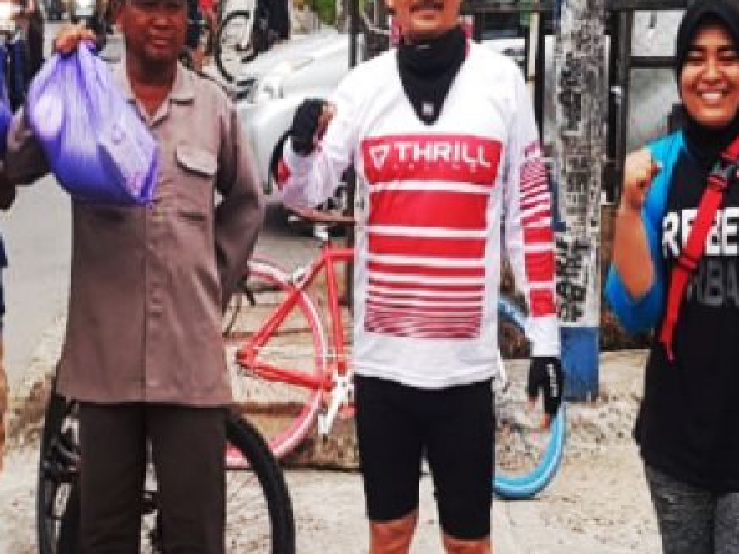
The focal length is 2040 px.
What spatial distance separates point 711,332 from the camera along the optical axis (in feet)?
14.4

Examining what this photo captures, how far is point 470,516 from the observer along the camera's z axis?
4971 millimetres

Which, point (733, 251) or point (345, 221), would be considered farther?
point (345, 221)

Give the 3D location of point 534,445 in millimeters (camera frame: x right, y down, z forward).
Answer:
(606, 624, 7674)

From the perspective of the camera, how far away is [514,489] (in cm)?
752

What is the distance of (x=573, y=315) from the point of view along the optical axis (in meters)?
8.20

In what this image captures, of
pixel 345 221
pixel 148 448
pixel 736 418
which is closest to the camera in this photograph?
pixel 736 418

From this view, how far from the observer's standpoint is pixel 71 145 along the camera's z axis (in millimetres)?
4701

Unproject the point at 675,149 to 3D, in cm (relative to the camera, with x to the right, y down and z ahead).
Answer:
(65, -28, 449)

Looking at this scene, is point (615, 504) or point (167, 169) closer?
point (167, 169)

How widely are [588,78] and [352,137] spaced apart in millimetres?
3302

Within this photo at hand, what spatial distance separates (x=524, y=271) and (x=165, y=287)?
876mm

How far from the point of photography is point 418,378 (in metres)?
4.91

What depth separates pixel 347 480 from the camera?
7.63 m

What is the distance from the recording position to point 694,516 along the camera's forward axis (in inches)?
175

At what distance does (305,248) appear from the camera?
13.3 meters

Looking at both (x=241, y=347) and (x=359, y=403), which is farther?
(x=241, y=347)

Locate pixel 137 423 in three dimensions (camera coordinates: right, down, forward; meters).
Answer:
(-0.58, 0.37, 5.06)

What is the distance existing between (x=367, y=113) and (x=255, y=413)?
120 inches

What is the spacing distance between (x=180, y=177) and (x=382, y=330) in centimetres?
62

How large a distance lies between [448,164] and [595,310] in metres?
3.36

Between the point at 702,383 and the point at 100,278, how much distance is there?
151cm

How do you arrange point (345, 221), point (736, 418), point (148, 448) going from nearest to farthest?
point (736, 418)
point (148, 448)
point (345, 221)
